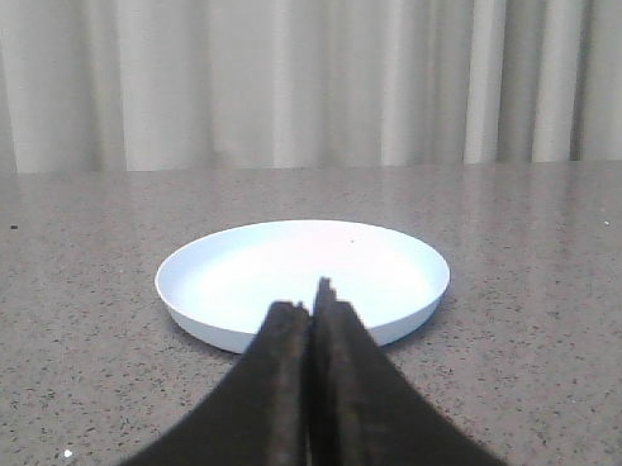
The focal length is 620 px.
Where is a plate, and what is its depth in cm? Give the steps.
Position in the image: (218, 283)
Opposite edges: (158, 291), (449, 276)
Apparent size = √((449 - 158)² + (291 - 276)²) = 291 px
Physical size ≈ 17.7 cm
Depth = focal length · physical size / apparent size = 620 · 17.7 / 291 = 37.7 cm
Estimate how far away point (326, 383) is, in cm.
9.5
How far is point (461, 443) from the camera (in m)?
0.072
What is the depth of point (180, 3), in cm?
70.5
